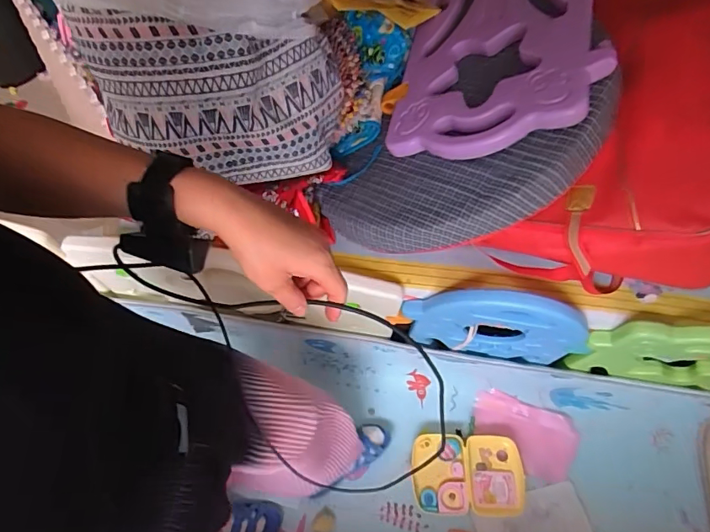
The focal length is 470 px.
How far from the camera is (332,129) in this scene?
2.941 ft

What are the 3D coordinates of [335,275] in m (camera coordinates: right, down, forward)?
(-0.018, 0.009, 0.428)

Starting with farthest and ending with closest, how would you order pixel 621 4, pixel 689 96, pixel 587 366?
pixel 587 366, pixel 621 4, pixel 689 96

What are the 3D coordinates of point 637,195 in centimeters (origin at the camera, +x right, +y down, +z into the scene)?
(43.4, -10.8, 74.2)

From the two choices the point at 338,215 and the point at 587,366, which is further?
the point at 587,366

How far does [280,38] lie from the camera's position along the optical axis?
0.74 m

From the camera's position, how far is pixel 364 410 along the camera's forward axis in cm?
135.4

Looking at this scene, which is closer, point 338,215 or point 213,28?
point 213,28

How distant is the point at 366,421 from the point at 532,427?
1.514 feet

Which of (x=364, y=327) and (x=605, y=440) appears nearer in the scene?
(x=364, y=327)

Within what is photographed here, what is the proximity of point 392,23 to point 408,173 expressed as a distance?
36.1 cm

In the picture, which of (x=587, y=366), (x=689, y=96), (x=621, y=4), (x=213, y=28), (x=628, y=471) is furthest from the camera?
(x=628, y=471)

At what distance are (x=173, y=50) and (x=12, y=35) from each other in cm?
147.7

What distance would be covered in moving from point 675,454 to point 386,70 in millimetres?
1249

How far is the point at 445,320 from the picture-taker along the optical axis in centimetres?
101.4

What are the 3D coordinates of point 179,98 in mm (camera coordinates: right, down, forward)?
(-266, -255, 705)

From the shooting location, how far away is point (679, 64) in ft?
2.43

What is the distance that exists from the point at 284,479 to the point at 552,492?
70.9 cm

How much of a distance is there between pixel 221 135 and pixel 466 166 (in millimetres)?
414

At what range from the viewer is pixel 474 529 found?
4.030ft

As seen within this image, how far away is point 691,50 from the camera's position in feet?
2.40

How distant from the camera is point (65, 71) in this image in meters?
1.17

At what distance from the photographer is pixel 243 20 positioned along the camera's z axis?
667 mm
